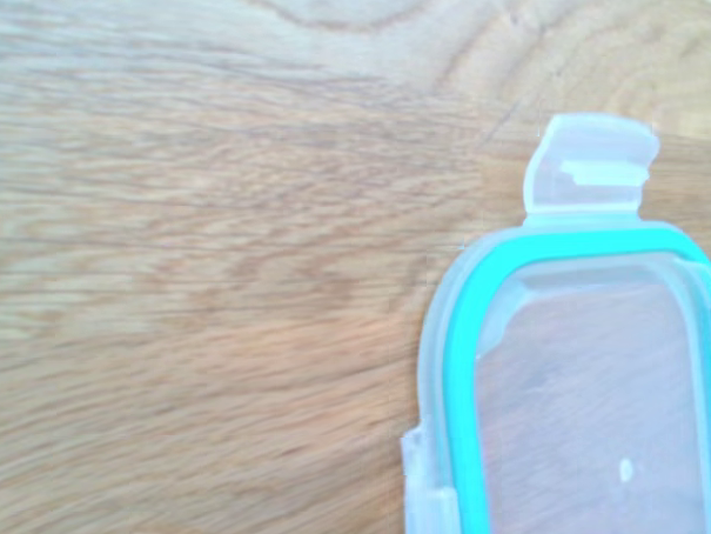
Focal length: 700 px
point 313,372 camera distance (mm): 135
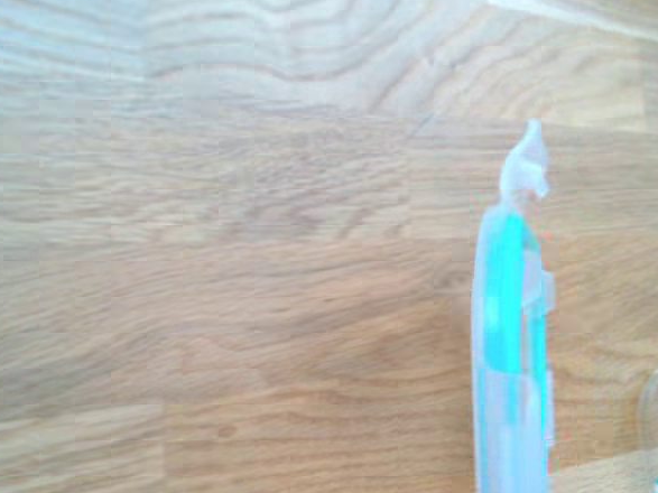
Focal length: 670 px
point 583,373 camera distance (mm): 302
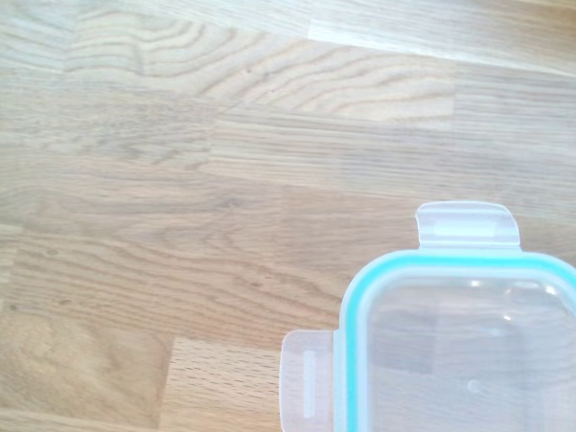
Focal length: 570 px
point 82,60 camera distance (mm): 374
